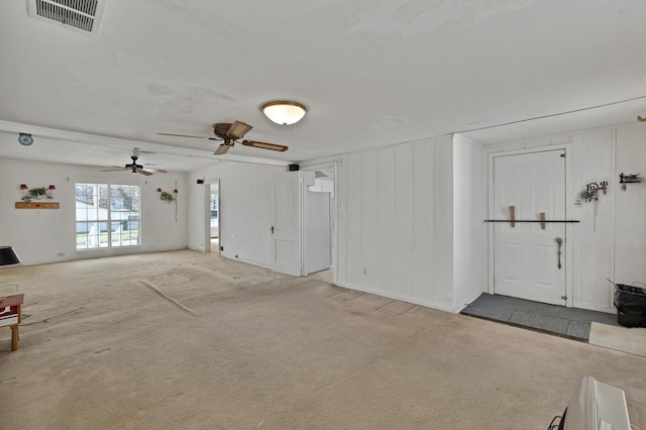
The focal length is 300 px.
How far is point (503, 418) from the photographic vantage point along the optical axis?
209 cm

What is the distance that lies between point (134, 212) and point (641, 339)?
10.9 metres

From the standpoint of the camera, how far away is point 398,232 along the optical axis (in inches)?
186

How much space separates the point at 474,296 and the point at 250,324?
338 cm

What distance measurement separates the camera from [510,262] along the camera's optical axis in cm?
480

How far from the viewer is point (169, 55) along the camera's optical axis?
2020 mm

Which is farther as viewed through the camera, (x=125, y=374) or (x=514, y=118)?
(x=514, y=118)

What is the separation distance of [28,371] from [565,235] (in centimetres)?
633

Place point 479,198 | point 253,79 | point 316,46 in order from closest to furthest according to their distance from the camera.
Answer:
point 316,46 < point 253,79 < point 479,198

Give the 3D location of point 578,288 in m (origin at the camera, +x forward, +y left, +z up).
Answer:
(4.20, -3.53, -1.01)

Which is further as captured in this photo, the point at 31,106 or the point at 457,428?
the point at 31,106

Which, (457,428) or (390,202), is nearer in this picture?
(457,428)

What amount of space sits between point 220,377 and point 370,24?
9.36 ft

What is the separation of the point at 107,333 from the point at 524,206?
5.86m

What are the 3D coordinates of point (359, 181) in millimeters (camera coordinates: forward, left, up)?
(5238, -634, 582)

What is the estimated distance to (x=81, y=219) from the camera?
8.29 meters

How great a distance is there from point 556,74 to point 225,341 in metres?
3.86

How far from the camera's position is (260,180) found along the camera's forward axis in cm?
733

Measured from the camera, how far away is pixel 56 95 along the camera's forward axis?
272 cm

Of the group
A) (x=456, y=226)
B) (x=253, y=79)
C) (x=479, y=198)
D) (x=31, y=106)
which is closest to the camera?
(x=253, y=79)

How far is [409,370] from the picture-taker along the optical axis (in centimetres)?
268

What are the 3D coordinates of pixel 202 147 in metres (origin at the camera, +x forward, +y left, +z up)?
(5.05, 2.00, 1.11)

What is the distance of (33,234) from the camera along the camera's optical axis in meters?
7.43
